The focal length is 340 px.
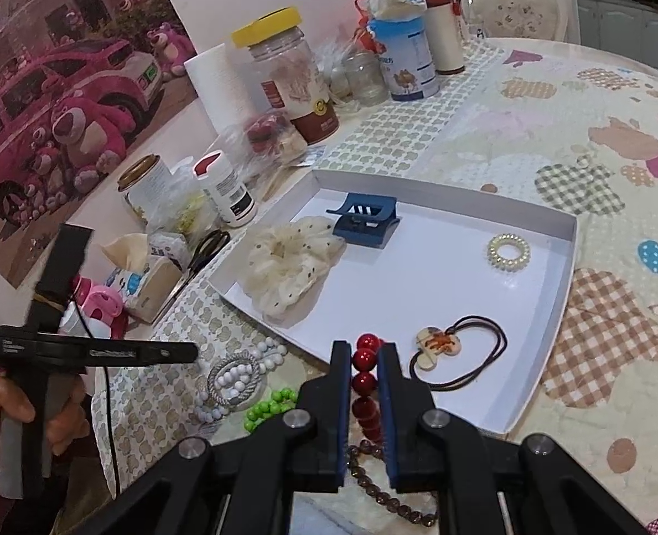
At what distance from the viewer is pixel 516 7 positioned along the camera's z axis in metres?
0.954

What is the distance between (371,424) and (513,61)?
82.1 centimetres

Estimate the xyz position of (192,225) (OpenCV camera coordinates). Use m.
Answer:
(-0.209, -0.063, 0.484)

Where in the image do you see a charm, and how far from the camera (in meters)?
(435, 341), 0.252 meters

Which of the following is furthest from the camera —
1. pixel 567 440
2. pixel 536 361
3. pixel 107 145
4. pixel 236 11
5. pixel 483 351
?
pixel 236 11

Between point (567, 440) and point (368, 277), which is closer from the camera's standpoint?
point (567, 440)

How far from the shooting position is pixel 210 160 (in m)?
0.430

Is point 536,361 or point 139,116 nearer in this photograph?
point 536,361

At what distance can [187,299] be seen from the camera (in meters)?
0.415

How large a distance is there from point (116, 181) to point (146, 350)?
38.6cm

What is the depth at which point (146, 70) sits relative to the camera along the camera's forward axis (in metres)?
0.438

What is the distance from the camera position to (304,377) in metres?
0.287

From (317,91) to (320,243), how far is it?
0.346 metres

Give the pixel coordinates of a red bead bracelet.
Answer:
(366, 363)

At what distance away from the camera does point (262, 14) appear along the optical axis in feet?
1.844

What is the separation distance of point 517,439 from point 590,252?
0.617 ft

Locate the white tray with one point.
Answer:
[562, 285]

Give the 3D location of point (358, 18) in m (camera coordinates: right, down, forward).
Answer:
(0.067, -0.699, 0.763)

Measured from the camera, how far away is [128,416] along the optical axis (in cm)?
31.9

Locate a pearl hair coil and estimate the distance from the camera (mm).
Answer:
(509, 252), 284 mm

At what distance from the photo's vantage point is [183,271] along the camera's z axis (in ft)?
1.526
